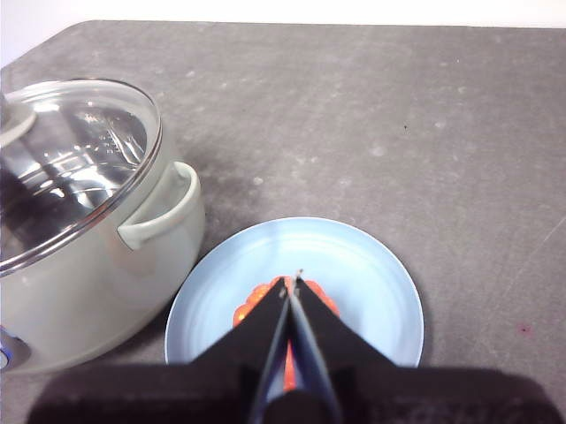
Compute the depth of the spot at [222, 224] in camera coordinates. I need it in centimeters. About 42.2 cm
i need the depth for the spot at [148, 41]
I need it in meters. About 0.788 m
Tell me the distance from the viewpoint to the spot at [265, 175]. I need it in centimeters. About 46.6 cm
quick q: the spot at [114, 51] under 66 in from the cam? Yes
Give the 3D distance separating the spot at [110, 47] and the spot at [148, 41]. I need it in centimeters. About 7.8 cm
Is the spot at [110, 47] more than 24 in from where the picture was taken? Yes
